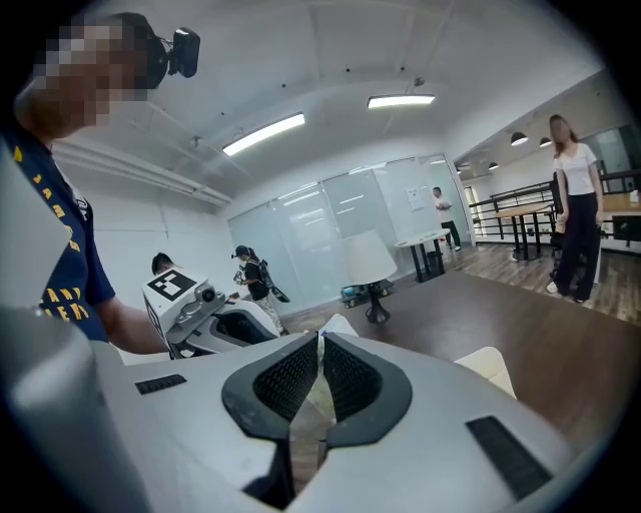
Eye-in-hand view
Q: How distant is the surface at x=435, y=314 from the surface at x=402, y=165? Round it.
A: 3.3 m.
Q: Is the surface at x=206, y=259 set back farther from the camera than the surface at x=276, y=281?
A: No.
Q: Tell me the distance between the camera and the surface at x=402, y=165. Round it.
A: 2.6 m.
